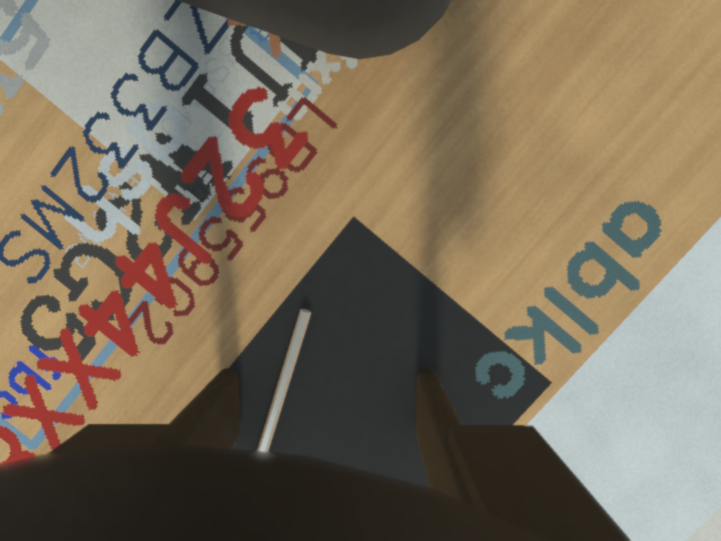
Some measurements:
fingertips—the driver bit at (284, 380) distance?

1.5 centimeters

